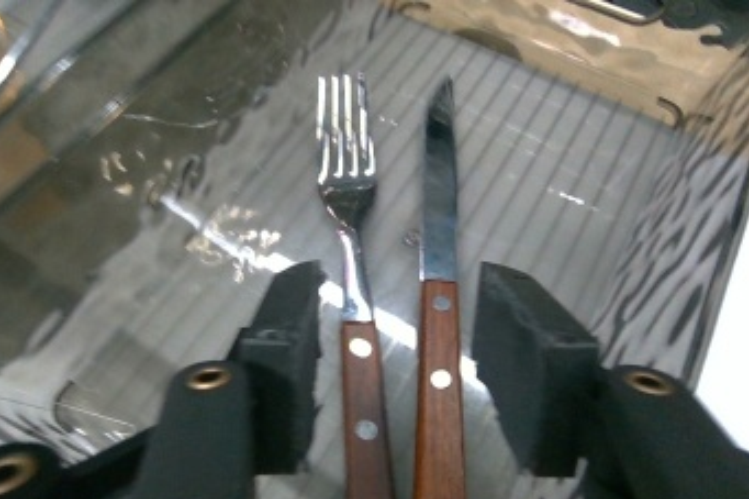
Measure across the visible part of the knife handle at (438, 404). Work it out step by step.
Real size ≈ 1.3 cm
Endpoints: (418, 404), (460, 404)
Size in the image = 460 - 418 = 42 px
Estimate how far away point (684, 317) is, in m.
0.114
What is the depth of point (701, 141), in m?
0.172
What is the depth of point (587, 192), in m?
0.200
